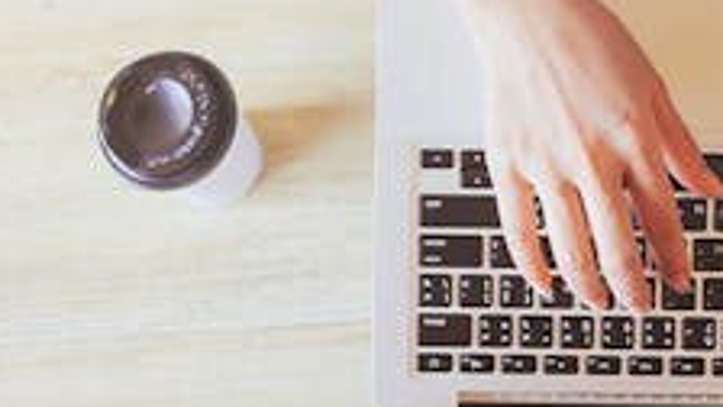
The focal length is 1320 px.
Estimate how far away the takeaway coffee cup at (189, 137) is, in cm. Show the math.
Edges: (96, 138), (259, 138)
Actual span ≈ 11.4 cm
Span in pixels = 259 − 96 = 163 px
Depth = focal length × actual span / span in pixels = 1320 × 11.4 / 163 = 92.3 cm
